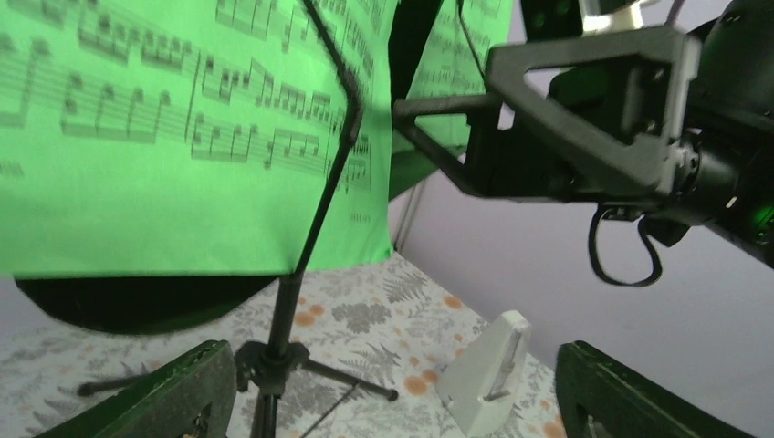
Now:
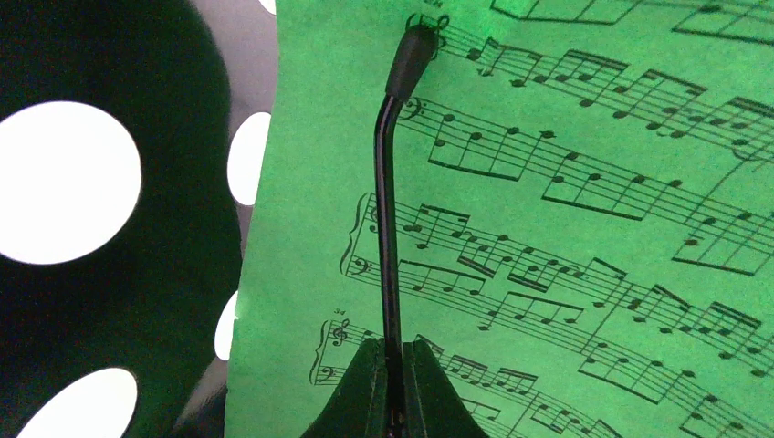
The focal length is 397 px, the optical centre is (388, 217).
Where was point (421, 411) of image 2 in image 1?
on the gripper
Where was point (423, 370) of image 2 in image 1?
on the gripper
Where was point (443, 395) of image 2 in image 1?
on the gripper
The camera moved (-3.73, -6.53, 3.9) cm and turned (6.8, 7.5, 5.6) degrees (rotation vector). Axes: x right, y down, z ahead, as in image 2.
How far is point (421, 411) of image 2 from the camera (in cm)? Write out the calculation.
Match in image 1: it moves with the camera, so can't triangulate
Depth by eye ≈ 6.0 cm
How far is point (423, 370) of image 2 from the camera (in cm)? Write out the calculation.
Match in image 1: it moves with the camera, so can't triangulate
Depth by eye ≈ 7.4 cm
